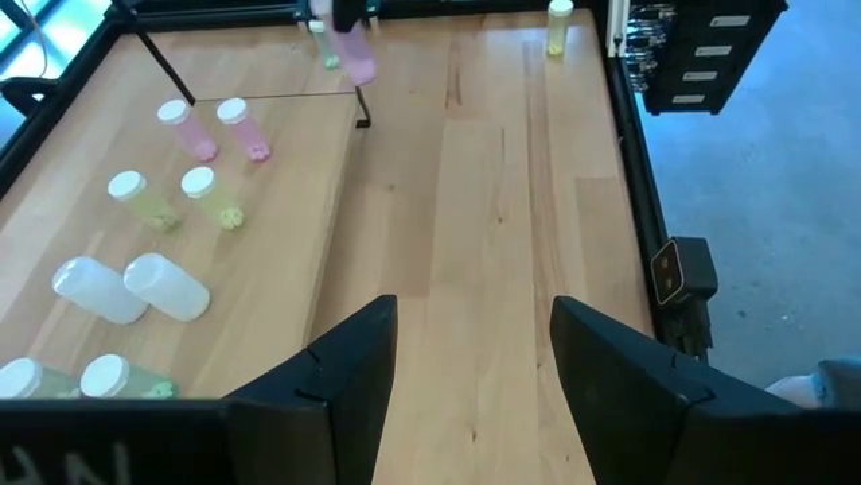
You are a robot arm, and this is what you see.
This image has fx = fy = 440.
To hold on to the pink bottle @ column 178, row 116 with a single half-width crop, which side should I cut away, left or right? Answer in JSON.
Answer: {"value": "right"}
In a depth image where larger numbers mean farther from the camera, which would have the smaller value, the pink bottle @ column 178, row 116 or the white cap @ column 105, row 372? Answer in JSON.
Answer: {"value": "the white cap"}
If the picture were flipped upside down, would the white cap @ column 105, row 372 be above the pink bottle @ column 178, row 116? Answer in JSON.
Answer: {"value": "yes"}
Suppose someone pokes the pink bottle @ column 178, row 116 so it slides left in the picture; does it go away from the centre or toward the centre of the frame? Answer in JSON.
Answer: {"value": "away from the centre"}
